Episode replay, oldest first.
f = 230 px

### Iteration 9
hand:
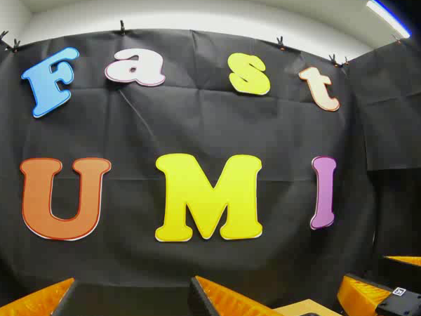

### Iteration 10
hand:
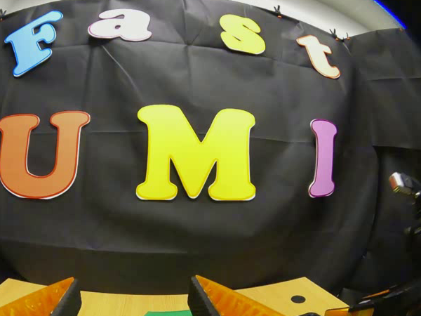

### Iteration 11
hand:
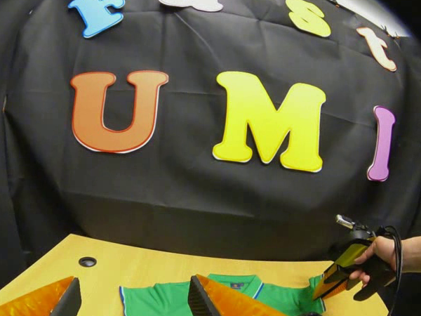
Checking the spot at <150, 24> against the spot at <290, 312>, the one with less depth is the spot at <290, 312>.
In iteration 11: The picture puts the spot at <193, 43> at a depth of 63.0 centimetres.
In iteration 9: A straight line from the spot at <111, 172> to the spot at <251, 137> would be 47.9 centimetres long.
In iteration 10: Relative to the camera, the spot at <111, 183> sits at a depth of 54.2 centimetres.
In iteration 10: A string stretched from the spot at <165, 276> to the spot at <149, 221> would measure 19.8 centimetres.
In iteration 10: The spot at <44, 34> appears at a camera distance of 55.5 centimetres.
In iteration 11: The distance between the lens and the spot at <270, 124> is 62.2 centimetres.
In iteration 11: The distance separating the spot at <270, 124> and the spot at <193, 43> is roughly 36.2 centimetres.
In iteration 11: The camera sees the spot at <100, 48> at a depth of 61.2 centimetres.
